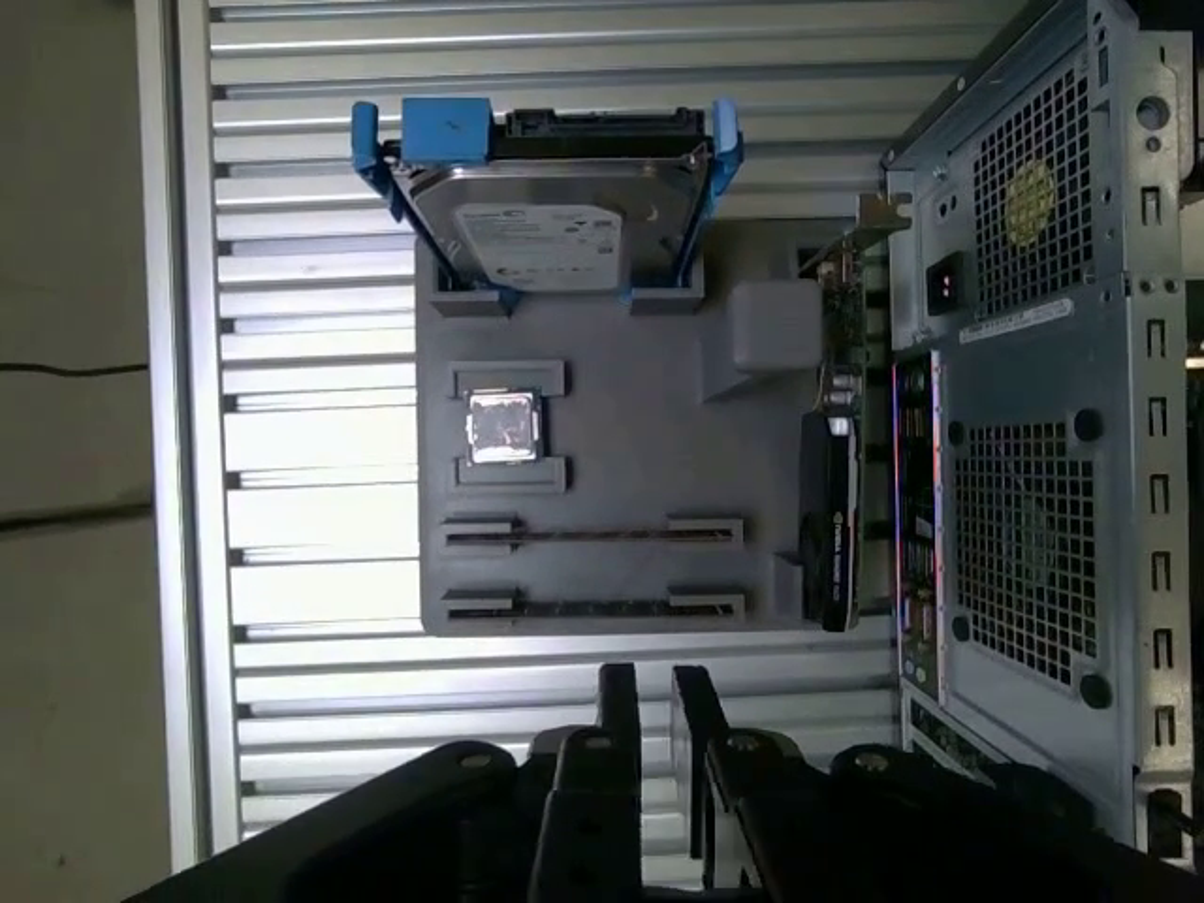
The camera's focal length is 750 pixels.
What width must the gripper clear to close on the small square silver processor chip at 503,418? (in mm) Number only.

34

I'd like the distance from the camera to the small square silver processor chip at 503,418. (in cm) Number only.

35.9

